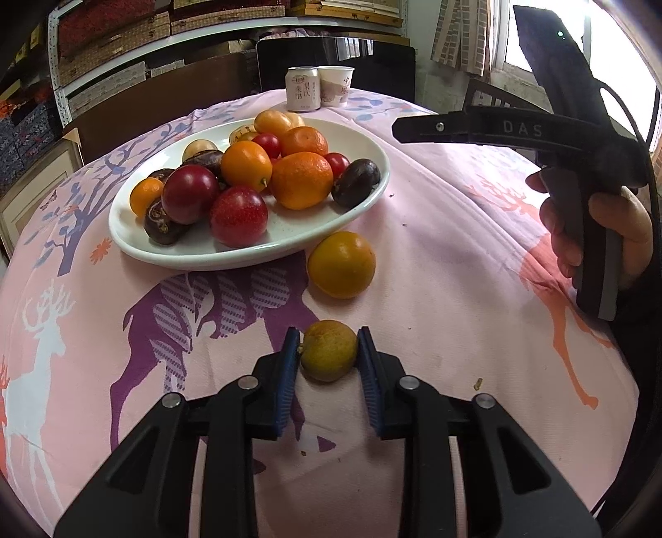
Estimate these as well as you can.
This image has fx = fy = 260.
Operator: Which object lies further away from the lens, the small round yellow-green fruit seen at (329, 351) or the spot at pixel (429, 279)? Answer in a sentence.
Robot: Comparing the small round yellow-green fruit seen at (329, 351) with the spot at pixel (429, 279), the object at greater depth is the spot at pixel (429, 279).
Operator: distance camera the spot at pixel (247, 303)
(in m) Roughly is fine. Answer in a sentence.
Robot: The estimated depth of the spot at pixel (247, 303) from the camera is 0.15 meters.
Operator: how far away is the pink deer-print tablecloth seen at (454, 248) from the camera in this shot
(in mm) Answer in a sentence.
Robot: The pink deer-print tablecloth seen at (454, 248) is at a depth of 174 millimeters.
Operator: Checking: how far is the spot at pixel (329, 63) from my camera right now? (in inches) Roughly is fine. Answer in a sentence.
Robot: The depth of the spot at pixel (329, 63) is 79 inches.
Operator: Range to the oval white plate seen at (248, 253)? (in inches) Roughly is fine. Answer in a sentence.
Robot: The range from the camera to the oval white plate seen at (248, 253) is 5 inches.
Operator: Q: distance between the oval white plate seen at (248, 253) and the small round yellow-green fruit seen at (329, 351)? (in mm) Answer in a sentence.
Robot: The straight-line distance between the oval white plate seen at (248, 253) and the small round yellow-green fruit seen at (329, 351) is 61 millimeters.
